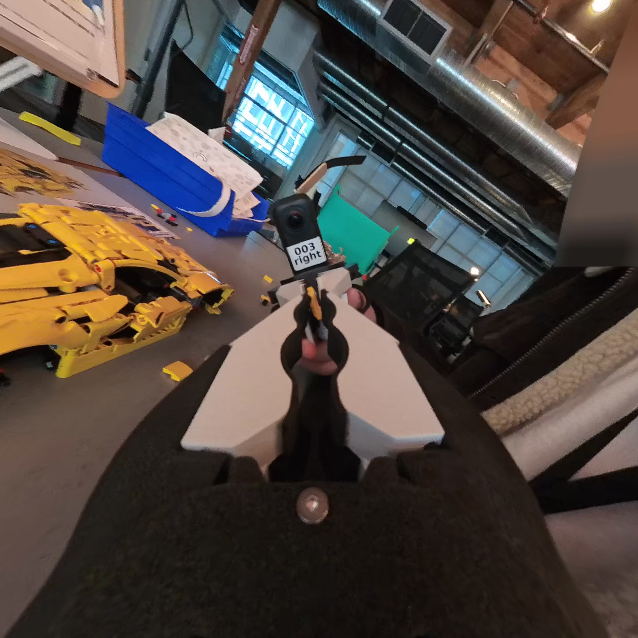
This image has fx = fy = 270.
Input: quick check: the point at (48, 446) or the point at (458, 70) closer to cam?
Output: The point at (48, 446)
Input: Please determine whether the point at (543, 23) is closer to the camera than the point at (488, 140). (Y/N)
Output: Y
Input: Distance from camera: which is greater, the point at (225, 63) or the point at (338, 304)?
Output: The point at (225, 63)
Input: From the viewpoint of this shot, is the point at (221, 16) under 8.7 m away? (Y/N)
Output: Y
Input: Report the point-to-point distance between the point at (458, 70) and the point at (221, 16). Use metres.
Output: 4.16 m
